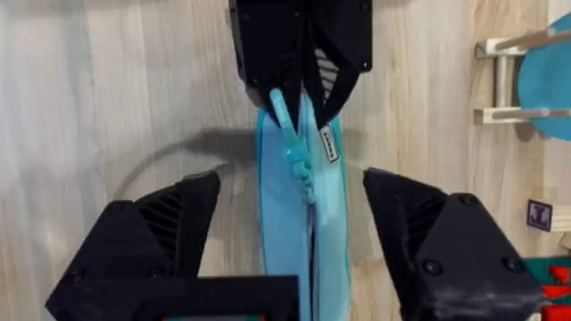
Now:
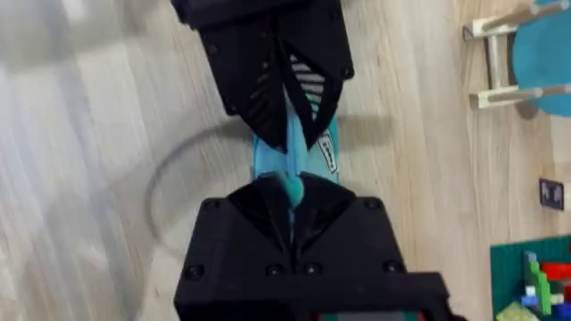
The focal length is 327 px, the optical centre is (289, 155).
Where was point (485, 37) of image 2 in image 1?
[496, 57]
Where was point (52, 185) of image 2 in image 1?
[38, 144]
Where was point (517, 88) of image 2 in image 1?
[519, 109]
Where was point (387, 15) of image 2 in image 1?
[407, 21]
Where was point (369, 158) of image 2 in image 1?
[373, 159]
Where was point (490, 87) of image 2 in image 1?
[494, 105]
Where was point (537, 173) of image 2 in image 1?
[527, 194]
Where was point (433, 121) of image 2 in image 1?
[437, 131]
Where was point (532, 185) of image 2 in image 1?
[520, 206]
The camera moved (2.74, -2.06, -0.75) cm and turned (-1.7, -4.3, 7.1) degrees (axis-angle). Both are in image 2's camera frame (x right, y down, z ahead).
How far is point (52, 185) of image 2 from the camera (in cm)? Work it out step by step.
In image 1: (38, 144)
Lens distortion: small
With the camera's turn undone = (38, 144) rotated by (1.7, 4.3, -7.1) degrees = (75, 163)
Disparity in x = 75 - 52 = 23 px
Pixels from centre = 75 - 289 = -214 px
Depth = (focal length · move right - pixels from centre · move ahead) / disparity = (327 · 2.74 - (-214) · (-0.75)) / 23 = (895.98 - 160.5) / 23 = 735.48 / 23 = 32.0 cm
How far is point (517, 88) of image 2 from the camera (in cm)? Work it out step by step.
In image 1: (519, 109)
Lens distortion: small
With the camera's turn undone = (519, 109) rotated by (1.7, 4.3, -7.1) degrees = (551, 65)
Disparity in x = 551 - 517 = 34 px
Pixels from centre = 551 - 289 = 262 px
Depth = (focal length · move right - pixels from centre · move ahead) / disparity = (327 · 2.74 - 262 · (-0.75)) / 34 = (895.98 - (-196.5)) / 34 = 1092.48 / 34 = 32.1 cm
